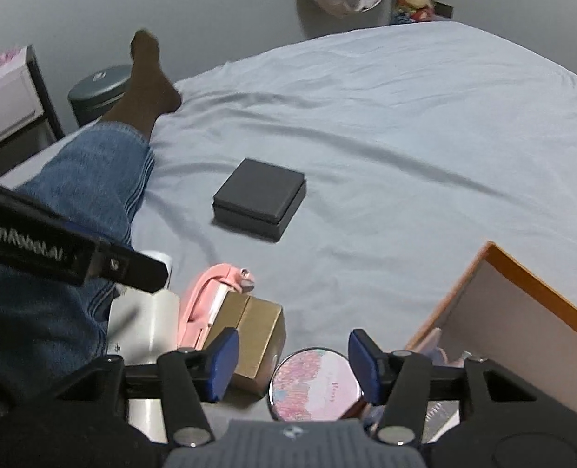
Operator: Looking at this photo, what's the depth of the spot at (381, 132)?
Robot: 420 millimeters
Operator: Tell me the distance between the camera and the spot at (508, 61).
Robot: 661 millimeters
Operator: Range to the bin at (100, 90)? Answer 'NOT_FOUND' if you can't see it.
Robot: 772 millimeters
Operator: Point to a round pink floral compact, then give the depth in millimeters. Answer 'NOT_FOUND' if you can't see it.
Robot: (314, 383), 225 millimeters
